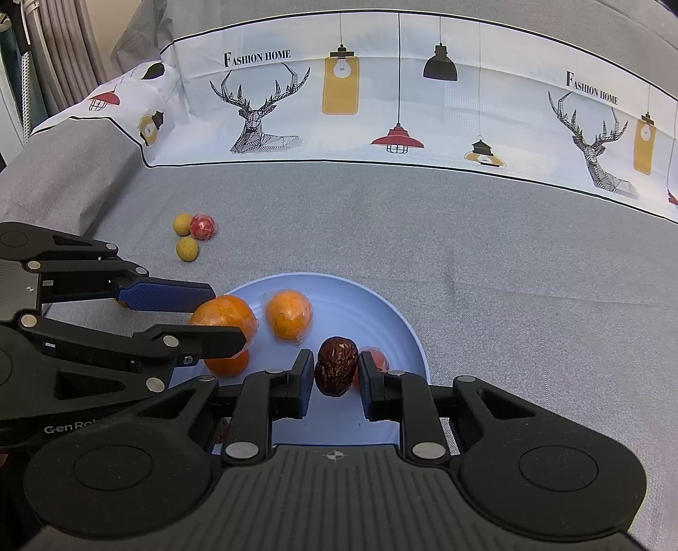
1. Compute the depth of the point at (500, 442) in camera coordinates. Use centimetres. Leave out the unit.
5.5
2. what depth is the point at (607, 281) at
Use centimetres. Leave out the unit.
26.4
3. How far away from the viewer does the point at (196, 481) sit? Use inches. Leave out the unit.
1.8
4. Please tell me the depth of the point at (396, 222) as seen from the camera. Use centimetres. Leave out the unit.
34.0
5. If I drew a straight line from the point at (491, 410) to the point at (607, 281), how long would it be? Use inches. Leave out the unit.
12.9
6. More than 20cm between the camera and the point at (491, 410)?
No.
